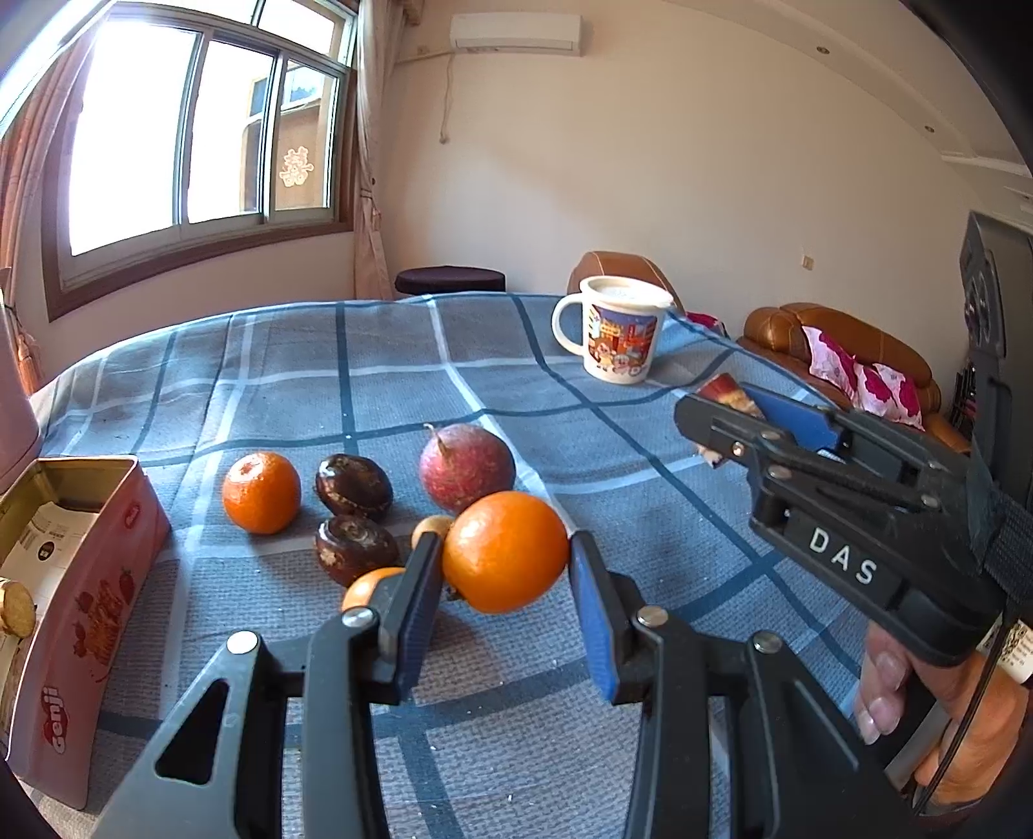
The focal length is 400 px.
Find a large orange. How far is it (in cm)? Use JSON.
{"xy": [507, 548], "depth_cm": 10.4}
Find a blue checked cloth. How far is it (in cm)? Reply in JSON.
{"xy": [503, 744], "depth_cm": 11.1}
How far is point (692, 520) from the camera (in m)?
0.22
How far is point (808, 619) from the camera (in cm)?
15.3
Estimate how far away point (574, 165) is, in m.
1.90
